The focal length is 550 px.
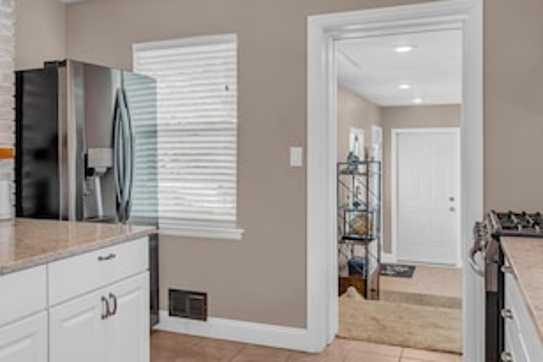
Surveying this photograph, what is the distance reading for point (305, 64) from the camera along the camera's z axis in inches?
135

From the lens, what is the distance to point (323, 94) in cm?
347

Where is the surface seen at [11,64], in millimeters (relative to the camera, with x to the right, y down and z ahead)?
(-1444, -645, 2921)

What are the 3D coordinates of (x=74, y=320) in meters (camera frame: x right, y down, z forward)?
(-0.74, 0.52, 2.04)

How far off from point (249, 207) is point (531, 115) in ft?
5.54

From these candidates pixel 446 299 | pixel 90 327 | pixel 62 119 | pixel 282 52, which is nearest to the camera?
pixel 90 327

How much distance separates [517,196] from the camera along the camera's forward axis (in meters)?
3.10

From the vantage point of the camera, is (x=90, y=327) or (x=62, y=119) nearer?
(x=90, y=327)

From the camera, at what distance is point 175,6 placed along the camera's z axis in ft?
12.1

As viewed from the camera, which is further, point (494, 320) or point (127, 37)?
point (127, 37)

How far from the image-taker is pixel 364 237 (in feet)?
19.4

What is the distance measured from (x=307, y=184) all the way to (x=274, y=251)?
48 centimetres

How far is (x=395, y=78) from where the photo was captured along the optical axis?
6282 millimetres

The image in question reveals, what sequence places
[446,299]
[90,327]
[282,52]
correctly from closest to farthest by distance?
[90,327]
[282,52]
[446,299]

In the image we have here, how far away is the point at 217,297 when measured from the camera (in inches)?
145

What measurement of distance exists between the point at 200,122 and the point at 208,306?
4.04 ft

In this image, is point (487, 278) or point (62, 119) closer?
point (487, 278)

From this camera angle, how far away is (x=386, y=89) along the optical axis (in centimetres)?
706

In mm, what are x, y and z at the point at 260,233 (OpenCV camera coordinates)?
(-85, 336, 3575)

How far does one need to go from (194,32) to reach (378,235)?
4147 mm

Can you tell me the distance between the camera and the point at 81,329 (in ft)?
6.83

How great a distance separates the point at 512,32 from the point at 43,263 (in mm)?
2625

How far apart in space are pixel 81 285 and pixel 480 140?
2215mm
